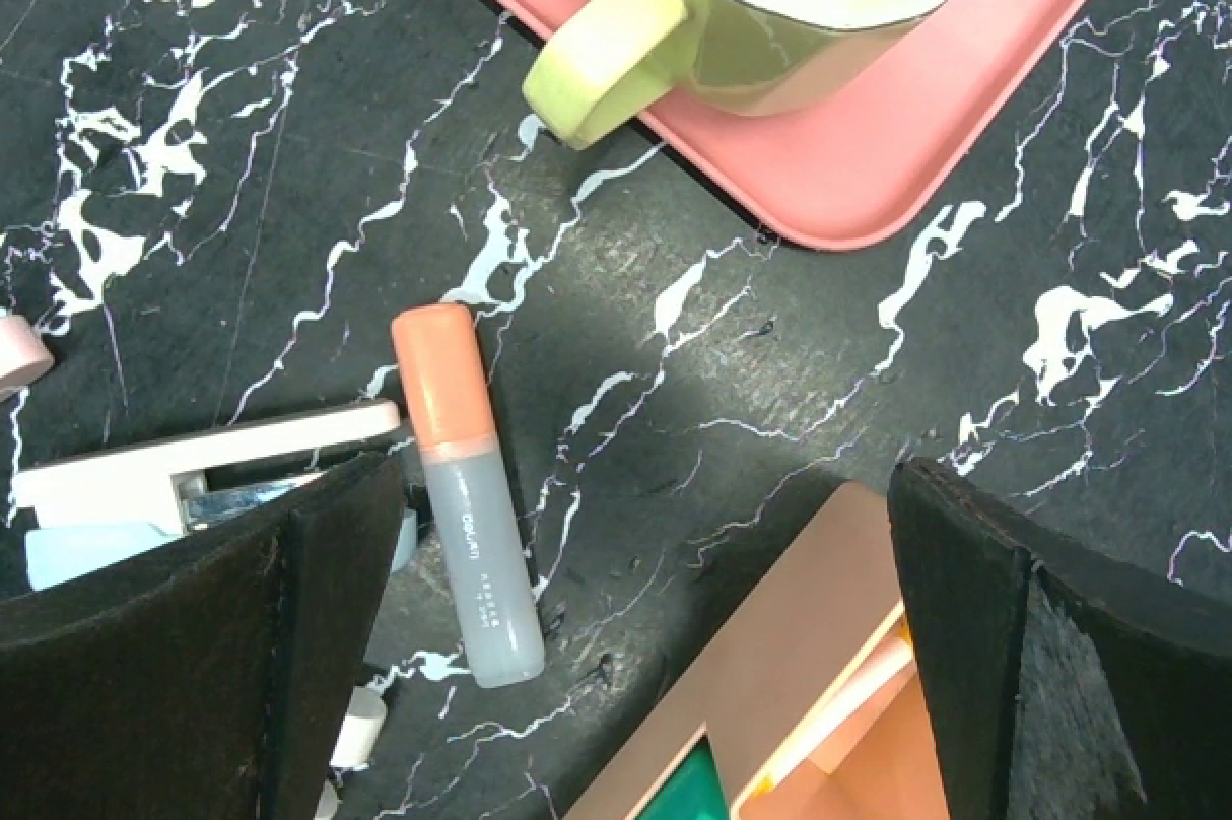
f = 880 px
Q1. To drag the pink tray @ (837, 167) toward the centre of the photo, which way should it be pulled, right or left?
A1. Left.

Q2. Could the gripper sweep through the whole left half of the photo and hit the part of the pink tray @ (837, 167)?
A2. No.

